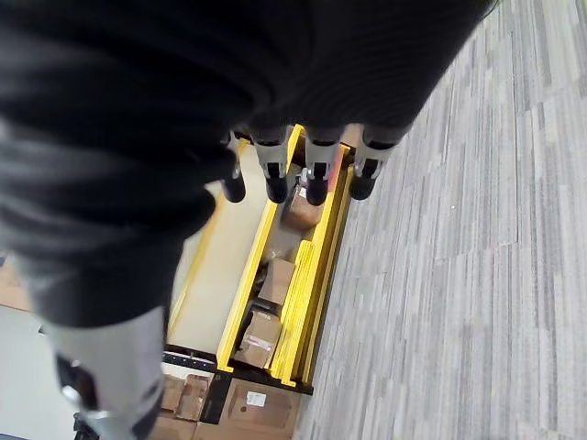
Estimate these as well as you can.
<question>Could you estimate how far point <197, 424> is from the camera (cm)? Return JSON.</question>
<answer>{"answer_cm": 150.0}</answer>
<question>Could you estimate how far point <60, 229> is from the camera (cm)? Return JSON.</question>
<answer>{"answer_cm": 6.8}</answer>
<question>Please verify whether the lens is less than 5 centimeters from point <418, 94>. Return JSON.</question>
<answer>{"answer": false}</answer>
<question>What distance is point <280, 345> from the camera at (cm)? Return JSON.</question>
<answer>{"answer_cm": 161.8}</answer>
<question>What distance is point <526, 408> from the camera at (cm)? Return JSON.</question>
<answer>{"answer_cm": 59.3}</answer>
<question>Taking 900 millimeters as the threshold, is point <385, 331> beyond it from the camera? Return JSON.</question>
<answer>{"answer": true}</answer>
